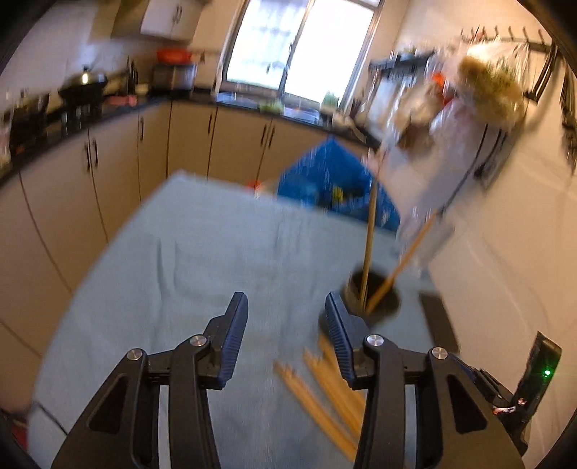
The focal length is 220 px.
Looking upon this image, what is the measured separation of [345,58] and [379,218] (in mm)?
1670

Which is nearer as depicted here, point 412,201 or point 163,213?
point 163,213

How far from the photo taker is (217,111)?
1203 mm

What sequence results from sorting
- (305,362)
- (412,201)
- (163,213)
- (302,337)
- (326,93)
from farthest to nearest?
(326,93), (412,201), (163,213), (302,337), (305,362)

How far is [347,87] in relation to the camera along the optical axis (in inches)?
60.19

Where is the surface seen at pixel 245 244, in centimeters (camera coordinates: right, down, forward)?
(-7.6, 0.7, 39.7)

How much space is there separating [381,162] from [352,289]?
1.178 metres

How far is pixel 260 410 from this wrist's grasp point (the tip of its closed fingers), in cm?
17.7

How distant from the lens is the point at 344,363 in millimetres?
75

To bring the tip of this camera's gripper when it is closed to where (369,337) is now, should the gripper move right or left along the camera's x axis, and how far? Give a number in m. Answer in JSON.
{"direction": "right", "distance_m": 0.032}

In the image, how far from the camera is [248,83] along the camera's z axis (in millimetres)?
1604

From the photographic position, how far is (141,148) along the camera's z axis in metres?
1.047

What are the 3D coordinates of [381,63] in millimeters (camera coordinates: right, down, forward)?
(657, -1241, 1077)

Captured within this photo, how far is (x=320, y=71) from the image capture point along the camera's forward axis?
1486 mm

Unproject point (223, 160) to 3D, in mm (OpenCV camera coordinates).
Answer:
(-443, -558, 1425)

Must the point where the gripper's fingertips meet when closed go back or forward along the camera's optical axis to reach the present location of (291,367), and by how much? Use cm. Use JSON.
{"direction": "forward", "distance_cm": 12.1}

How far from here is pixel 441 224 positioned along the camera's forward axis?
401mm

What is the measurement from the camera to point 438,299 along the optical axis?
426 millimetres

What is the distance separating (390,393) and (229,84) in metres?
2.165

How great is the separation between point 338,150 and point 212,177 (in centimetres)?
108.3

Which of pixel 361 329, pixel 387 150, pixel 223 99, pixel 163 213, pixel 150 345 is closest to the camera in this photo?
pixel 361 329

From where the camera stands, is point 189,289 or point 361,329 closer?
point 361,329

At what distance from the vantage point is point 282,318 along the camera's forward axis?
306 millimetres

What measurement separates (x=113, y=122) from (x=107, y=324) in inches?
40.87

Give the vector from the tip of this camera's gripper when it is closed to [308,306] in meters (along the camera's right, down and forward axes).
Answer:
(0.033, 0.069, 0.205)

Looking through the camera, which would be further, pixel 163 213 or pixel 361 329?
pixel 163 213

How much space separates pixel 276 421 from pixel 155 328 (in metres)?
0.187
